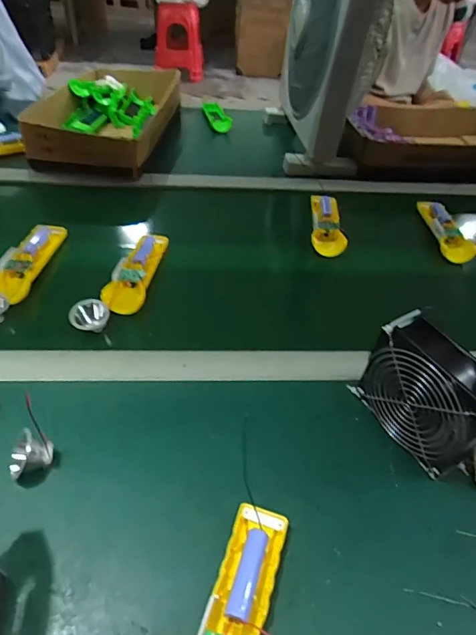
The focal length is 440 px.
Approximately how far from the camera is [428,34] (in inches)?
49.17

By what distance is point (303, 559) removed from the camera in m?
0.378

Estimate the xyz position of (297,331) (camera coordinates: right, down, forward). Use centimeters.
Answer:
(16.1, 3.9, 119.2)

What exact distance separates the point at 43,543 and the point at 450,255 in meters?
0.656

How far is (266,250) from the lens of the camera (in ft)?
3.910

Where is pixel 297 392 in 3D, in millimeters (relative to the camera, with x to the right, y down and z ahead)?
(65, 82, 481)

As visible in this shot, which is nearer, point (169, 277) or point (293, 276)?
point (293, 276)

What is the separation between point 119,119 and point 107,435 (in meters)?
0.742

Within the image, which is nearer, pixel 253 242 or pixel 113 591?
pixel 113 591

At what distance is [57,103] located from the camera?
87.7 cm

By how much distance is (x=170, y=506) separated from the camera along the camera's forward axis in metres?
0.400

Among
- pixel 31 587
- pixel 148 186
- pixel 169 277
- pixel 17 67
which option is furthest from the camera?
pixel 169 277

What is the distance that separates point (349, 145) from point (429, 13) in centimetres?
72.0

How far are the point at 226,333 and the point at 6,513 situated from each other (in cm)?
100.7

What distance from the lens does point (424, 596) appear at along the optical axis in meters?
0.357

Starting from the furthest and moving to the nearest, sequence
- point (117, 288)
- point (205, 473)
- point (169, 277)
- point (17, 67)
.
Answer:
point (169, 277) → point (17, 67) → point (117, 288) → point (205, 473)

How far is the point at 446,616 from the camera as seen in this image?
1.144ft

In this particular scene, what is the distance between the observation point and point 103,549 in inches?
14.73

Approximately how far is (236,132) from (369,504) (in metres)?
0.925

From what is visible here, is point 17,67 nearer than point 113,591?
No

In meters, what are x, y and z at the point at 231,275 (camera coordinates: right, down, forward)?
(-0.019, -0.127, 1.310)

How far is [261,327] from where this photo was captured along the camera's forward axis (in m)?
1.299

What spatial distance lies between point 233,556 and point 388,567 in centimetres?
13.2
